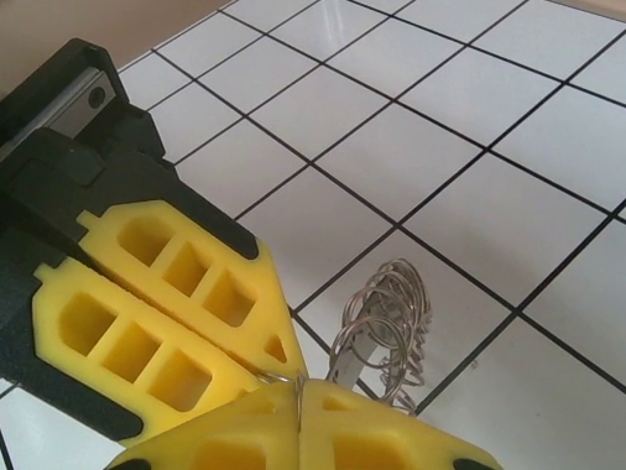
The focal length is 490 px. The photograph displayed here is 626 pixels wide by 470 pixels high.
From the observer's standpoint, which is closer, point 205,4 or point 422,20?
point 422,20

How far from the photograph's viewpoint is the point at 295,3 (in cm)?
58.0

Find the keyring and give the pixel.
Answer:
(389,316)

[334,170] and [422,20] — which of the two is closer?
[334,170]

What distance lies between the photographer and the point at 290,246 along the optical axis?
14.39 inches

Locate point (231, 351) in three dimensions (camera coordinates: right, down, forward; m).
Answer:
(-0.018, 0.025, 0.105)

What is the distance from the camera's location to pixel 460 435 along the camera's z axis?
269 millimetres

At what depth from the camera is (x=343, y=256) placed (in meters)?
0.352

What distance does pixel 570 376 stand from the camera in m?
0.277

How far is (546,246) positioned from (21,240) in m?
0.312

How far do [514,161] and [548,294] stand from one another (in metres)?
0.115

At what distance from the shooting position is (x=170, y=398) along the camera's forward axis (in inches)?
4.03

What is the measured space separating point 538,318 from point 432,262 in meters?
0.073

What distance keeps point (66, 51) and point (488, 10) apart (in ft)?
1.561

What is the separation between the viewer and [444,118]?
41.6cm

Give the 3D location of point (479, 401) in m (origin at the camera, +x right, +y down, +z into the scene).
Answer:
(0.093, 0.093, 0.278)

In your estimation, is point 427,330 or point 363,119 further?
point 363,119

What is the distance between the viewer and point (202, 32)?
0.584 meters
